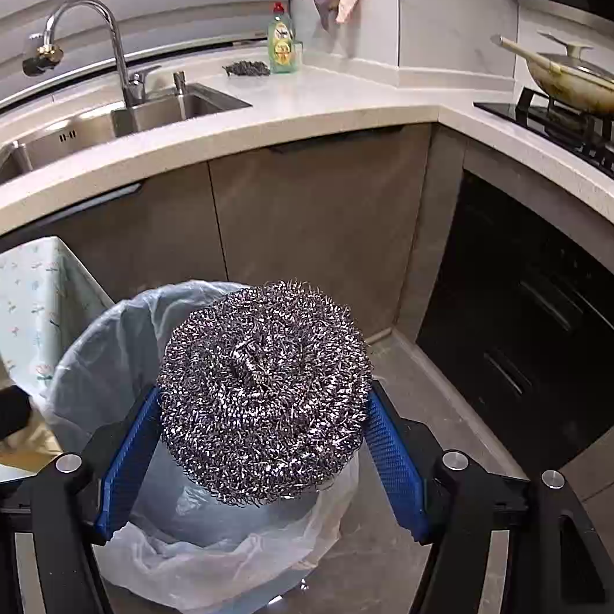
what is distance between the steel wool scrubber located at (264, 377) and the thin plastic liner located at (193, 554)
Answer: 14.5 centimetres
Width of the steel wool scrubber please.
Answer: 6.7 centimetres
Which one is farther, camera-wise: the steel wool scrubber or the thin plastic liner?
Answer: the thin plastic liner
